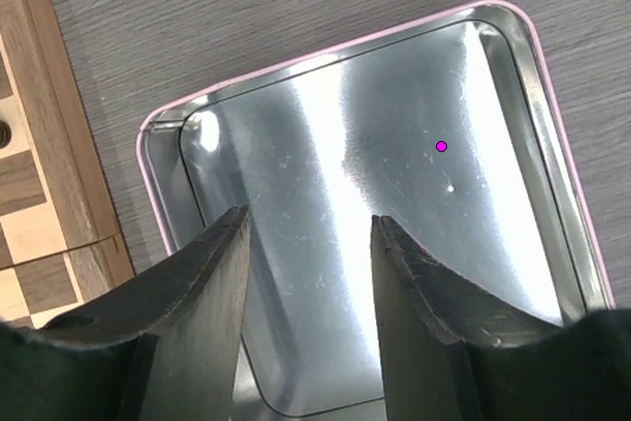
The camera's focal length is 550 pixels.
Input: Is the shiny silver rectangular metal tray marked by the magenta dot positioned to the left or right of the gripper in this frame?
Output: Relative to the end effector, the shiny silver rectangular metal tray marked by the magenta dot falls on the right.
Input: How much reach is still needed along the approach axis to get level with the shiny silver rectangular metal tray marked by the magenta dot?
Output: Along where the gripper points, the separation between its tips and the shiny silver rectangular metal tray marked by the magenta dot is 10.4 cm.
